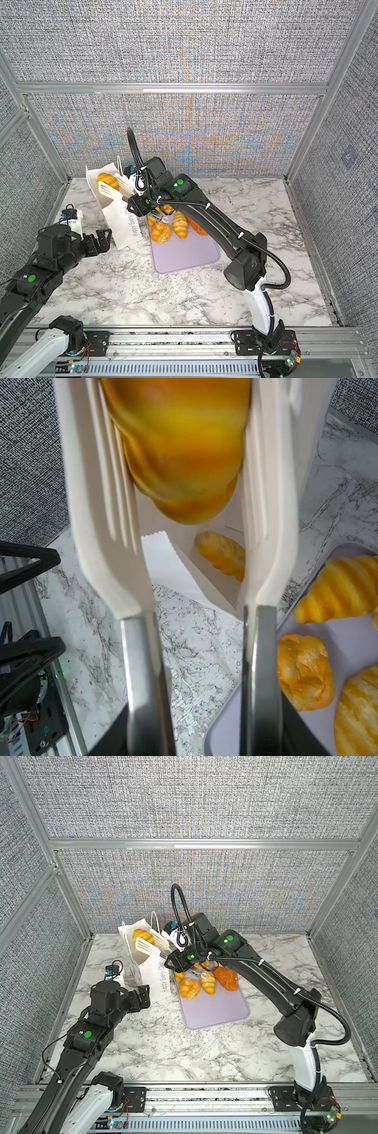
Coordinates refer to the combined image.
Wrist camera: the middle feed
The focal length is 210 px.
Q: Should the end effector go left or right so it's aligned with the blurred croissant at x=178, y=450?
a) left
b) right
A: a
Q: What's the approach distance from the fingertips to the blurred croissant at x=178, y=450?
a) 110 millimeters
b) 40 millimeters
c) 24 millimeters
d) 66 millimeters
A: c
